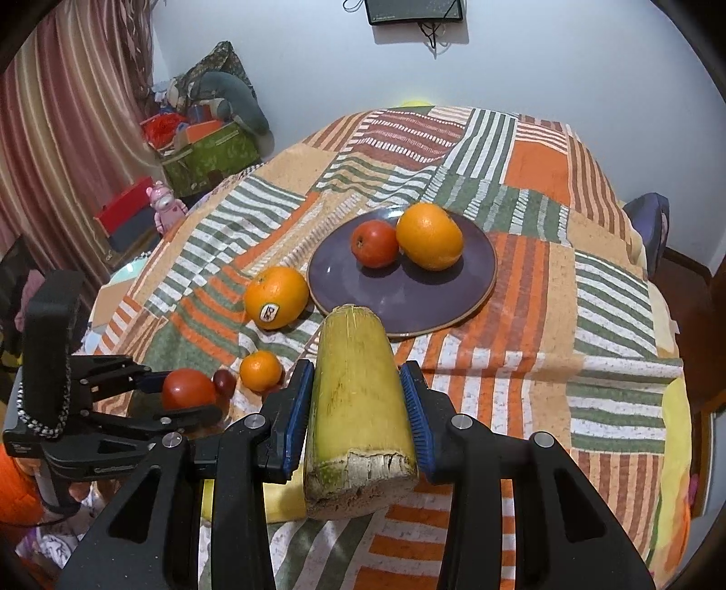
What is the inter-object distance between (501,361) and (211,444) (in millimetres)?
182

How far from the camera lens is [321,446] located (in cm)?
7.2

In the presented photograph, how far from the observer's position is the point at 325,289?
0.28m

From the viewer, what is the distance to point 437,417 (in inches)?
3.04

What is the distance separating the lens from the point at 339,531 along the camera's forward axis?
0.401 ft

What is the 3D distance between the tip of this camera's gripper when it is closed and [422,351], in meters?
0.09

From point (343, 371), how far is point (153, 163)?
186.3 centimetres

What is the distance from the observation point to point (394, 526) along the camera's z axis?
0.12 metres

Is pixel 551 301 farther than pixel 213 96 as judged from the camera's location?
No

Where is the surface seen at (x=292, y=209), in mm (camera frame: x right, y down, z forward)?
(-99, -146, 424)

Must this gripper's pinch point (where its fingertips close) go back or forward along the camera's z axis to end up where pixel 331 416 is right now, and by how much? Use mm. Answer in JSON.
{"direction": "back", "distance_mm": 48}

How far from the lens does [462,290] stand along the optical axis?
24.5 cm

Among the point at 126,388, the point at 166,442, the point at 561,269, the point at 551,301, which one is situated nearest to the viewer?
the point at 166,442

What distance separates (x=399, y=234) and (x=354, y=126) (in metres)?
0.38

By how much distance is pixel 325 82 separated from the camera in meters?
1.10

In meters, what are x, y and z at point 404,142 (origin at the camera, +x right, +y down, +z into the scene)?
(0.090, -0.290, 0.449)

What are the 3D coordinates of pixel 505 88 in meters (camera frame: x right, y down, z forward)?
(0.650, -0.915, 0.814)

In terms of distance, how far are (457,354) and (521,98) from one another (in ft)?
4.22

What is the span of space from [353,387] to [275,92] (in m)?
1.69

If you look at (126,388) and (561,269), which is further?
(561,269)

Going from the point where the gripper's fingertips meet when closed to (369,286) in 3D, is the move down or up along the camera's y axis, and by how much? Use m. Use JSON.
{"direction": "up", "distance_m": 0.052}

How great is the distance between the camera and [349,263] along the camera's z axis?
30.6 cm

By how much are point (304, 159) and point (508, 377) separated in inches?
19.15

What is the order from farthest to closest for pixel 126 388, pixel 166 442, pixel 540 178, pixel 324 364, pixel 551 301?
pixel 540 178 → pixel 551 301 → pixel 126 388 → pixel 324 364 → pixel 166 442

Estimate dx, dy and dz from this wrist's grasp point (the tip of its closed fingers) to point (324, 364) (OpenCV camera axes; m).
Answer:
(-0.013, -0.012, -0.023)

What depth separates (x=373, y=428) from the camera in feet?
0.24

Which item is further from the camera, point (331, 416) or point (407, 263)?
point (407, 263)
